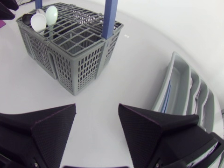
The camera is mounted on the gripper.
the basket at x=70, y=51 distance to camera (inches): 5
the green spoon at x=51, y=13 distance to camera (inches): 5
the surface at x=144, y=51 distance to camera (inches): 15
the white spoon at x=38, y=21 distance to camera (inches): 5
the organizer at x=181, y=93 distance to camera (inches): 11
